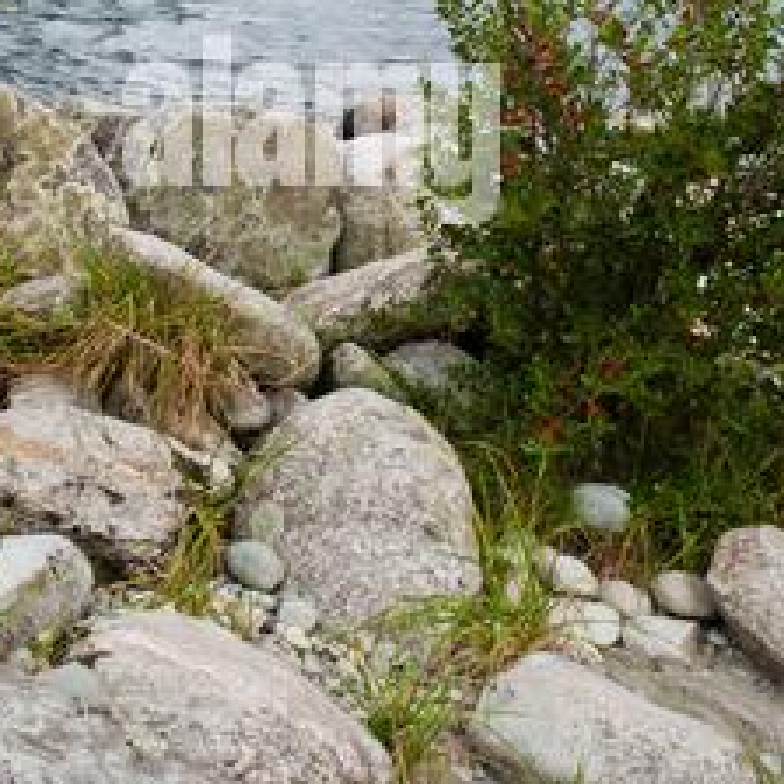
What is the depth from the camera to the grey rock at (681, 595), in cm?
401.2
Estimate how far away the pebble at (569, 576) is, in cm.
397.7
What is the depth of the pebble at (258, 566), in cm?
377.4
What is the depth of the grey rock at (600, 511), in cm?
418.8
